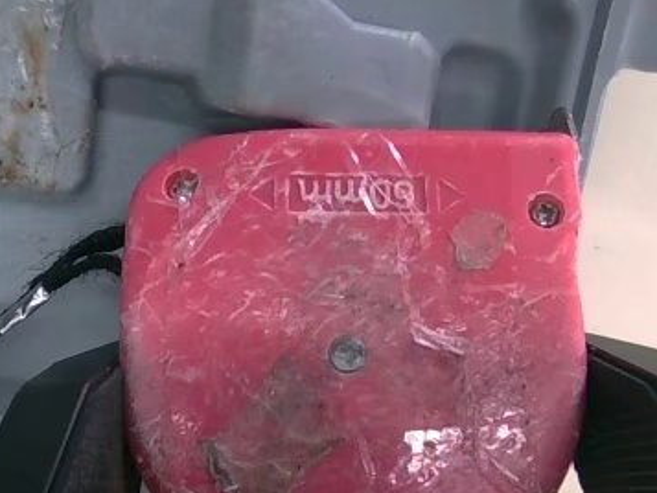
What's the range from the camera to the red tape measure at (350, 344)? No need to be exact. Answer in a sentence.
From where the picture was taken, the red tape measure at (350, 344) is about 9 cm away.
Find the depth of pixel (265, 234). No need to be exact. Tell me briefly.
Looking through the camera, pixel (265, 234) is about 9 cm away.
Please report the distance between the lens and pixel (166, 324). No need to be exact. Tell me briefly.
Pixel (166, 324) has a depth from the camera of 9 cm.
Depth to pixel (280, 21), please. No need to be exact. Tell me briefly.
The picture puts pixel (280, 21) at a depth of 10 cm.
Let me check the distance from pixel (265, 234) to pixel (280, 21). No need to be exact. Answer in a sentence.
The real-world distance between pixel (265, 234) and pixel (280, 21) is approximately 3 cm.
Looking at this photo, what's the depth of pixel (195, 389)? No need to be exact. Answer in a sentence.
From the viewpoint of this photo, pixel (195, 389) is 8 cm away.
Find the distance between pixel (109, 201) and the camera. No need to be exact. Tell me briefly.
The camera's distance to pixel (109, 201) comes out to 10 cm.
